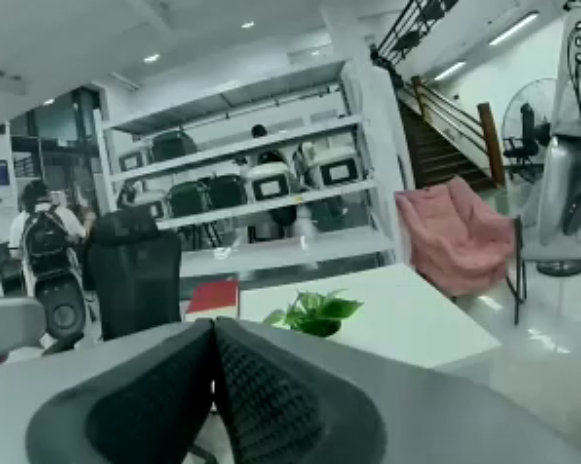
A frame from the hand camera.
how far away is point (461, 262) from the camera in this shot
Point (461, 262) sits about 1.84 m away.
How far off is point (34, 20) from whoever took this picture?
About 1.40 m.
How far does point (41, 30) lie from the point of view of this shot?
That's 1.57 m.
Between point (464, 273) and point (24, 154), which is nearer the lens?
It's point (464, 273).
What's the z-distance of point (461, 30) from the camera?
Estimated at 4.21 m.
Say the depth of point (195, 12).
I'd say 2.16 m.
Tell me the distance between point (24, 154) and point (195, 12).
Close to 4.71 m.
